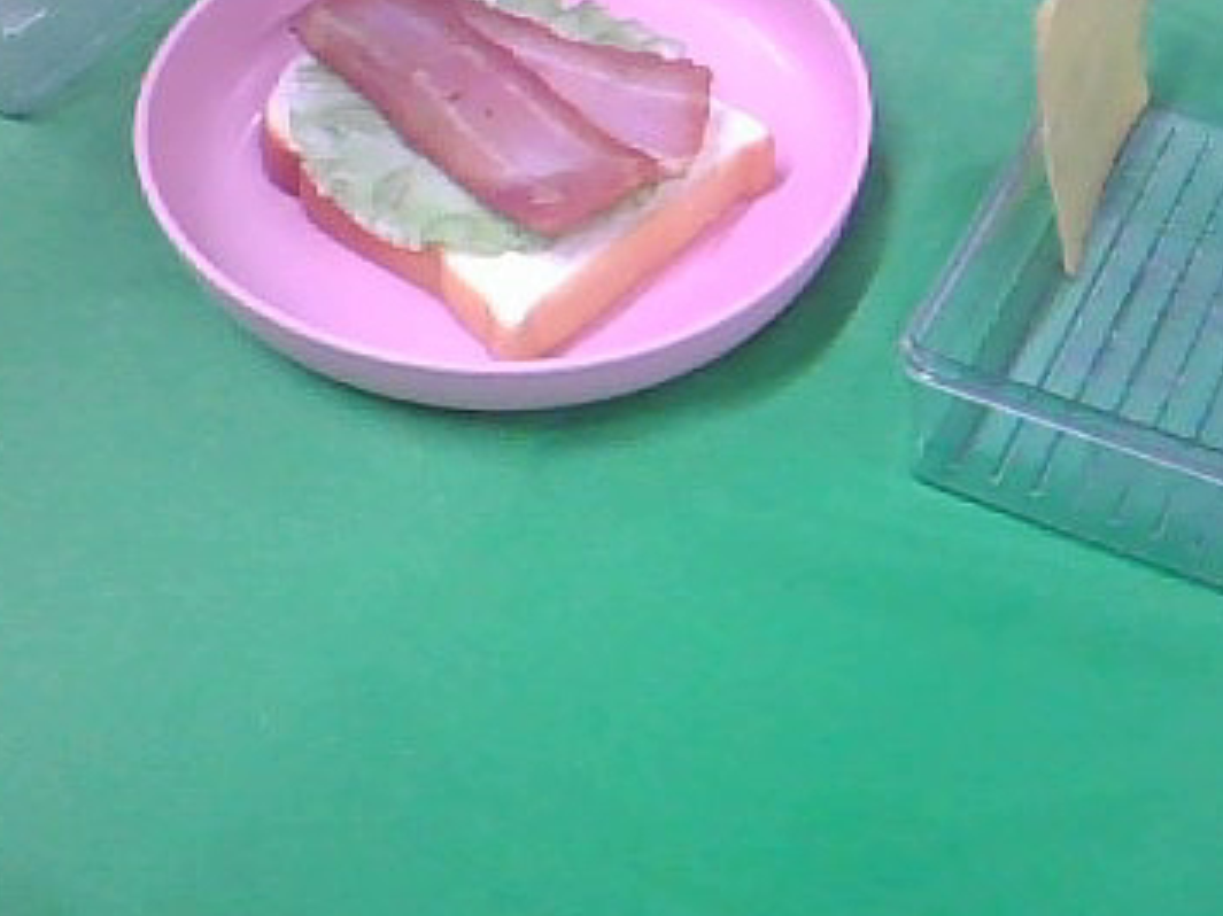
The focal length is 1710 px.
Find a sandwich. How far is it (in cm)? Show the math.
Position in the image: (518, 149)
Opposite edges: (312, 0), (670, 263)
Span in the image = sqrt((670 - 312)^2 + (263 - 0)^2) = 444 px
Actual span ≈ 13.4 cm
Distance from the camera = focal length * actual span / span in the image = 1710 * 13.4 / 444 = 51.6 cm
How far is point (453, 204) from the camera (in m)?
0.469
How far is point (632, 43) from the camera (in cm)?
51.1
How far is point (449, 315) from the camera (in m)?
0.476
